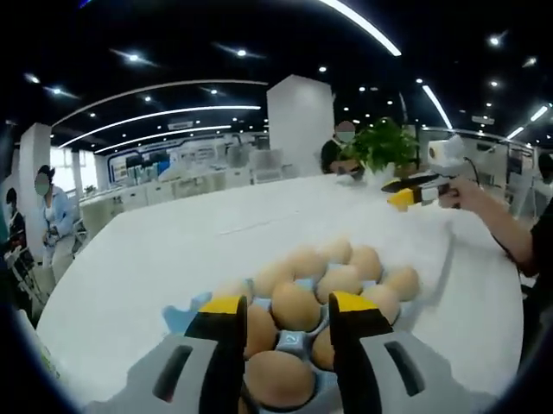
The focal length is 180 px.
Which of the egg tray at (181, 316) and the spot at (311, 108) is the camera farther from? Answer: The spot at (311, 108)
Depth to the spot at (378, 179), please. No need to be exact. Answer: 0.8 m
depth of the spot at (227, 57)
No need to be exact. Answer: 2.3 m
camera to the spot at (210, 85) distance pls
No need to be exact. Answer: 3.2 m
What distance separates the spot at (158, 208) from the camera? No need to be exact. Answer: 0.7 m
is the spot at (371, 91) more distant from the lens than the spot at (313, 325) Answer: Yes
